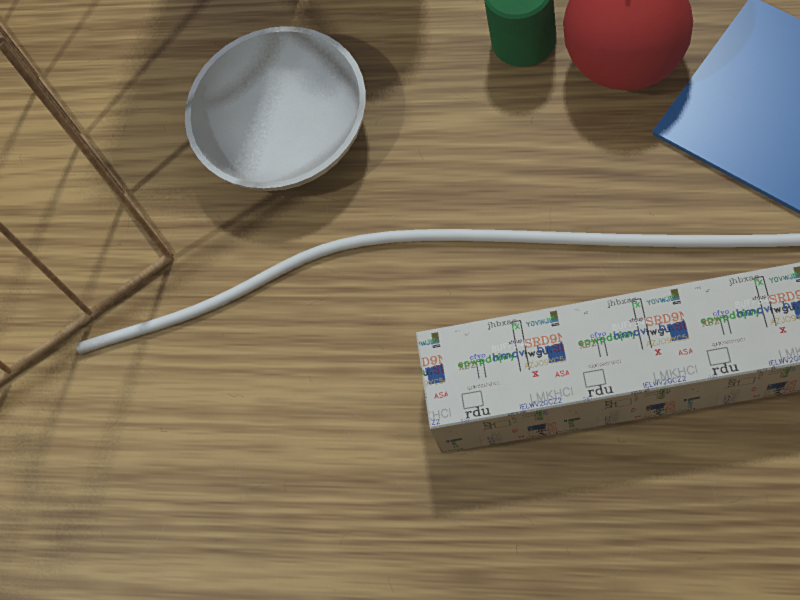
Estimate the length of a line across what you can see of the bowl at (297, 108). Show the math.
Real span ~ 9.2 cm
Endpoints: (185, 108), (364, 108)
Span in pixels = 364 - 185 = 179 px
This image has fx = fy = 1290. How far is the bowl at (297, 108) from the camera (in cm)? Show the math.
Depth = focal length * real span / span in pixels = 1290 * 9.2 / 179 = 66.3 cm
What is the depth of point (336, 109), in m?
0.658
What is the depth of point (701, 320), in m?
0.549
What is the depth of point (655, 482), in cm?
56.7
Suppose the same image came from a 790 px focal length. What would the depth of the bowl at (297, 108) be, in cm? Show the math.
Depth = focal length * real span / span in pixels = 790 * 9.2 / 179 = 40.6 cm
